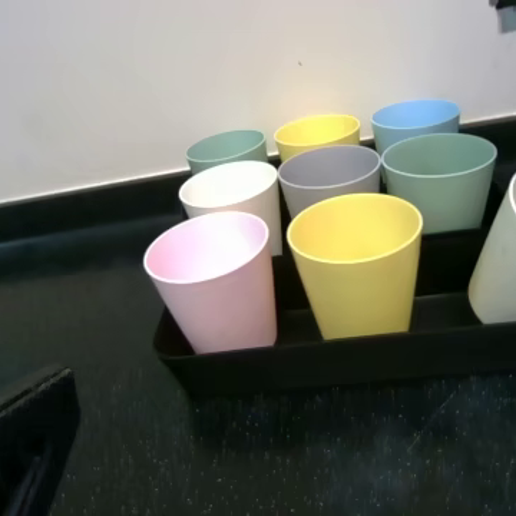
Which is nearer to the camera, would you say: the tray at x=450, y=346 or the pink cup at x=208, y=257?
the tray
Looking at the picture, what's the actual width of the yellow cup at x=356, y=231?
approx. 0.06 meters
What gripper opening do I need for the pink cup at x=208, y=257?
approx. 0.07 meters
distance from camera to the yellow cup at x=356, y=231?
approx. 0.30 meters
